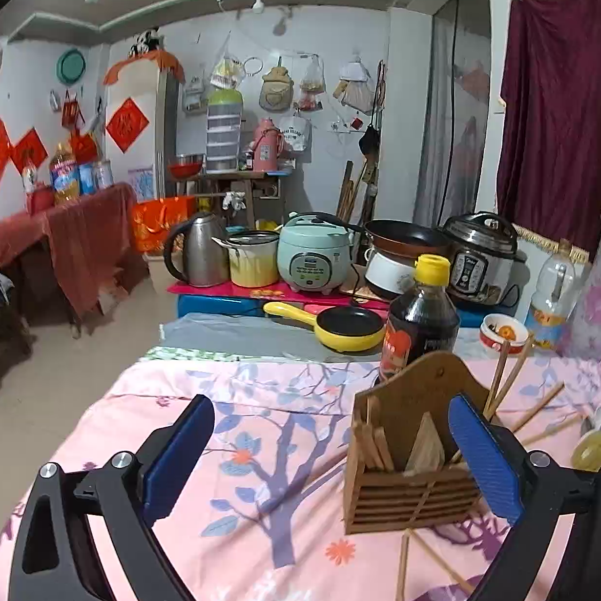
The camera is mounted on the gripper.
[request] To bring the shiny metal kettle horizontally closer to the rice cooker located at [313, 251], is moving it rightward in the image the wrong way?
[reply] no
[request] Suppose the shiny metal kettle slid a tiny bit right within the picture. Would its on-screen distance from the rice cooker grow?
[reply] no
